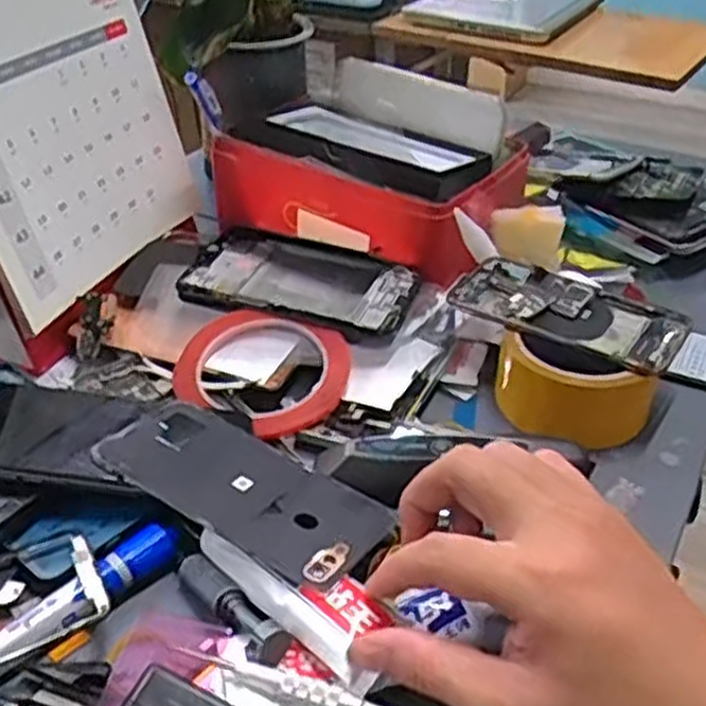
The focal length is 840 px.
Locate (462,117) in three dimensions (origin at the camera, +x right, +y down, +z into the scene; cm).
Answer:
(8.8, -18.9, 67.2)

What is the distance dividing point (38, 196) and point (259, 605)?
0.304 m

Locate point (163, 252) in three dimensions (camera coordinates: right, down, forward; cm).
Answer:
(-14.0, -7.4, 62.2)

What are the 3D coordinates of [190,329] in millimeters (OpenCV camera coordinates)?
(-109, -16, 564)

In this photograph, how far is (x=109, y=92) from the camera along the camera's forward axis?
0.589 meters

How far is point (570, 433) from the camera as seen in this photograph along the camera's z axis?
19.65 inches

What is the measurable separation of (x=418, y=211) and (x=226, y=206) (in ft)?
0.609

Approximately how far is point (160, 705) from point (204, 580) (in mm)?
113

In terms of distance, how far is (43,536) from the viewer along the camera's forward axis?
1.373ft

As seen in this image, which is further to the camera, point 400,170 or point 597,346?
point 400,170

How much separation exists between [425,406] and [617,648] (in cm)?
25.4

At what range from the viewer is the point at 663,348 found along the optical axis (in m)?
0.494

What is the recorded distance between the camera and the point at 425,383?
523 mm

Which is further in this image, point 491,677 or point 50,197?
point 50,197

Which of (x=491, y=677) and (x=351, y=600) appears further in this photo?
(x=351, y=600)

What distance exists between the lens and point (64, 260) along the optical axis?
1.809 feet

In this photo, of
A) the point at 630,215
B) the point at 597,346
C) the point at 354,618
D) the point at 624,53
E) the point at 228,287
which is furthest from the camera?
the point at 624,53

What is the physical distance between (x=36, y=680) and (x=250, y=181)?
1.336 ft

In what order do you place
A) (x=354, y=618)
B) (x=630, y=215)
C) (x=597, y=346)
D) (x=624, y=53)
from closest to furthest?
(x=354, y=618) < (x=597, y=346) < (x=630, y=215) < (x=624, y=53)

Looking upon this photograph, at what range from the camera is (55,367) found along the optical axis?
1.786ft

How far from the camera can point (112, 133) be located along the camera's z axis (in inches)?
23.33

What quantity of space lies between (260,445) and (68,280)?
196 millimetres

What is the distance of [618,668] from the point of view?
292 millimetres
